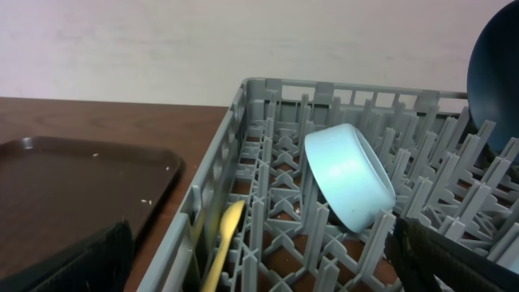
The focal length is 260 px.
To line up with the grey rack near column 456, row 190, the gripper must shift right.
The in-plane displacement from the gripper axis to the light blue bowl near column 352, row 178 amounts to 8.6 cm to the right and 5.6 cm down.
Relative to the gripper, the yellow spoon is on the left.
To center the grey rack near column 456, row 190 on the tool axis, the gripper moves 28.1 cm to the right and 14.1 cm down.
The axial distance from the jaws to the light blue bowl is 13.3 cm.
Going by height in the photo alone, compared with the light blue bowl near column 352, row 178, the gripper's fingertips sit lower.
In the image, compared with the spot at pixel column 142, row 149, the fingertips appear lower.
